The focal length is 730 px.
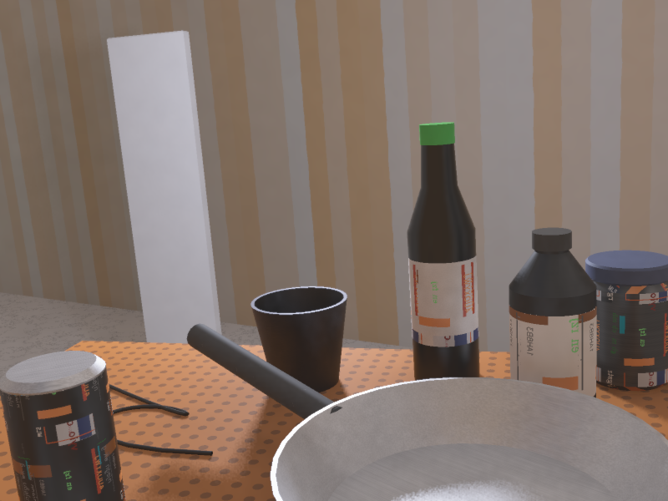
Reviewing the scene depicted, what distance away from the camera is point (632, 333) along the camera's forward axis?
1.955 feet

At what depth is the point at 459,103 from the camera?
2.830 metres

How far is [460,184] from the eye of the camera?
9.519 ft

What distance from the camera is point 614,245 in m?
2.641

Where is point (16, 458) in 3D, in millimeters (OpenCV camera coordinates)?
(-162, 106, 370)

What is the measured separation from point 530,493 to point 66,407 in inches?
11.39

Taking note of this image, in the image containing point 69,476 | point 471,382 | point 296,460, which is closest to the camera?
point 69,476

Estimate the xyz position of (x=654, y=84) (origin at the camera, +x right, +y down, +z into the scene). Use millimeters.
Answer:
(1085, -561, 2459)

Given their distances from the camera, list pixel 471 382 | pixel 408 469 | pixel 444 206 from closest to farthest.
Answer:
pixel 408 469 < pixel 471 382 < pixel 444 206

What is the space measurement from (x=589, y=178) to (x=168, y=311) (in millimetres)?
1574

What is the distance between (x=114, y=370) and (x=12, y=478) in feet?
0.702

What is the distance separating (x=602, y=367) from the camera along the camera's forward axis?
0.617 m

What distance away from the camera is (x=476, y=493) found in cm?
46.9

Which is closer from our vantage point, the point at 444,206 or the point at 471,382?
the point at 471,382

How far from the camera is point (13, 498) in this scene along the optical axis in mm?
513

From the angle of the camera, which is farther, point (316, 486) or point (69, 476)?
point (316, 486)

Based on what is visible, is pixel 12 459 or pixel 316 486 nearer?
pixel 12 459

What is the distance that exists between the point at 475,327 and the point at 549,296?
10.9 cm

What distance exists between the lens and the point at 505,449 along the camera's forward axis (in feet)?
1.714

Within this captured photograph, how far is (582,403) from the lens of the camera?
50.4cm

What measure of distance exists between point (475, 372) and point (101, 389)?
370mm

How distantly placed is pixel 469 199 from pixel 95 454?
2.625m

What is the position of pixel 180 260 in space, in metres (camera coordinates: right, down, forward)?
(-0.509, 0.032, 2.412)
